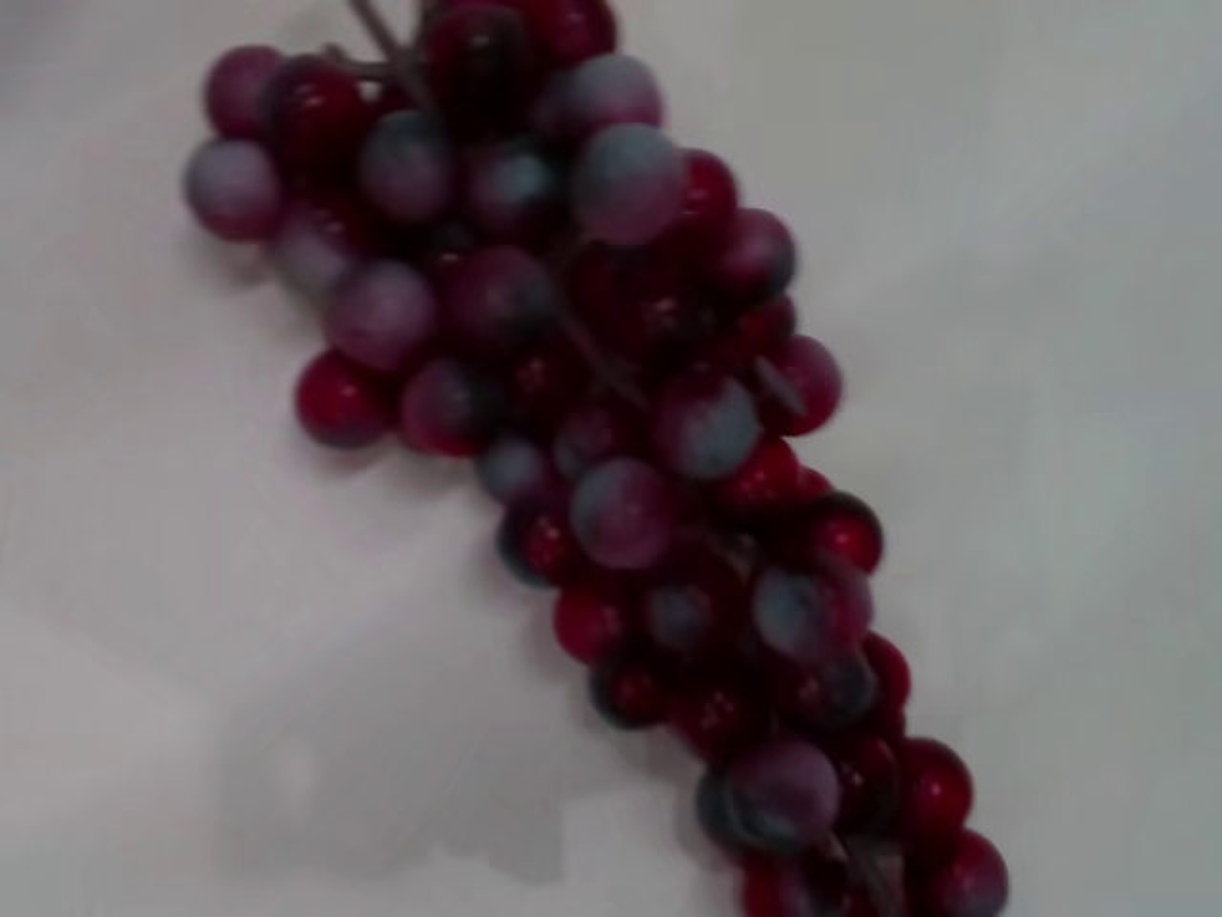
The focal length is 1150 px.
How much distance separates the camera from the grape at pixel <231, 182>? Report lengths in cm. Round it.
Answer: I'd say 19 centimeters.
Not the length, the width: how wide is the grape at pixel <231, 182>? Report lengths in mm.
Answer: Around 16 millimeters, I'd say.
